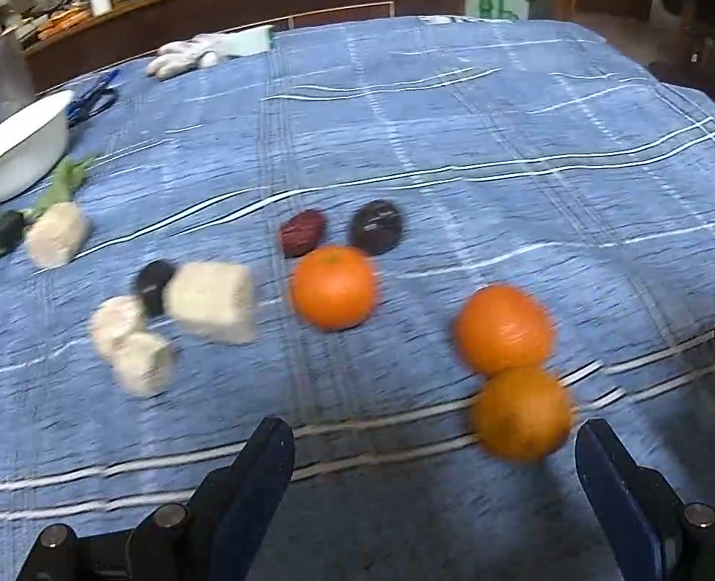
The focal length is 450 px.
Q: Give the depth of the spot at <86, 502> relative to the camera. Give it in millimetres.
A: 141 mm
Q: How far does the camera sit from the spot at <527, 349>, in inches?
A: 5.6 in
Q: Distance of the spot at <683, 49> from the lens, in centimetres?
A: 226.2 cm
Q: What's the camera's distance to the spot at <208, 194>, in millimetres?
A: 265 mm
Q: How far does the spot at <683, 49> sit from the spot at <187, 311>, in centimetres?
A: 360.1 cm
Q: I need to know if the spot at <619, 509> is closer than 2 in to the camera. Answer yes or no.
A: No
